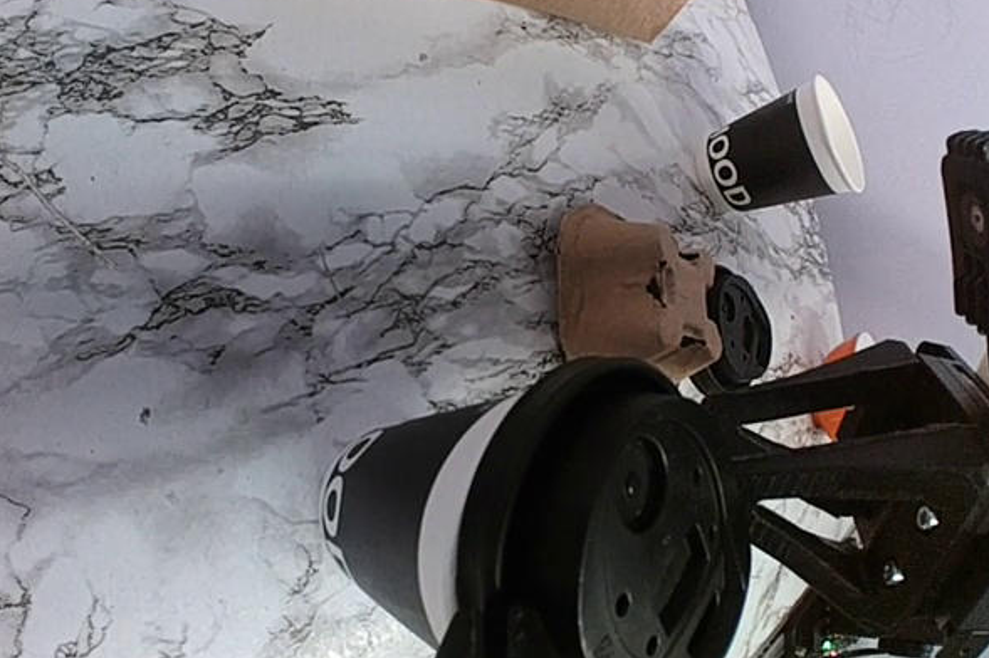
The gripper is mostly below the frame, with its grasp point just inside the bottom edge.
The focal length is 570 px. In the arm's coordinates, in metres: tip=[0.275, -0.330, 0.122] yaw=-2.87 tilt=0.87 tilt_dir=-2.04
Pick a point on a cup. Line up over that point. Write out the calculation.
Cup: pixel (791, 151)
Where the gripper would land: (413, 594)
Offset right in the image ~ 0.282 m
Offset up in the image ~ 0.209 m
Image right, in the arm's axes = (cos(yaw), sin(yaw)) = (cos(-2.87), sin(-2.87)) = (-0.963, -0.268)
Image up, in the arm's axes = (-sin(yaw), cos(yaw)) = (0.268, -0.963)
Move = offset right * image right + offset up * image up = 0.282 * (-0.963, -0.268) + 0.209 * (0.268, -0.963) = (-0.216, -0.277) m
Target = tip + move = (0.275, -0.330) + (-0.216, -0.277) = (0.059, -0.607) m
Distance to move = sqrt((-0.216)**2 + (-0.277)**2) = 0.351 m
Lined up to begin with (within 0.02 m)? 0.351 >= 0.02, so no
